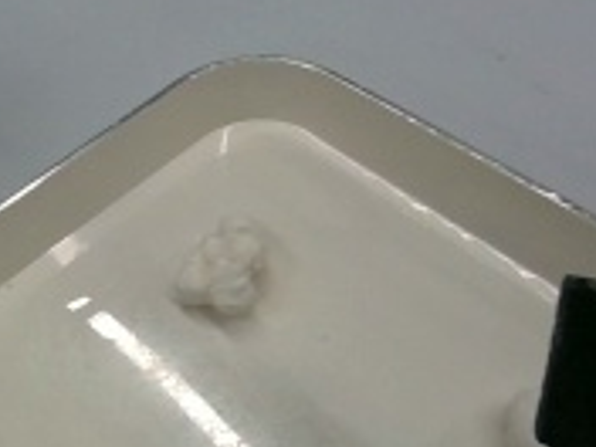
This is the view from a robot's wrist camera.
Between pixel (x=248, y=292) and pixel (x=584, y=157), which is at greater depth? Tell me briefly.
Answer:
Farther: pixel (x=584, y=157)
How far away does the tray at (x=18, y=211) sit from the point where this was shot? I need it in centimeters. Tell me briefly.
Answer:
I'd say 17.9 cm.
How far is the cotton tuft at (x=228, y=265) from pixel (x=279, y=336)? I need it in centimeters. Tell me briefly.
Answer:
About 2.0 cm.
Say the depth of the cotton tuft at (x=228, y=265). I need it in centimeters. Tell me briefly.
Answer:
Looks like 16.9 cm.
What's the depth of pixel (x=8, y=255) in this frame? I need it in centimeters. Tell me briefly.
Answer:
Estimated at 18.1 cm.
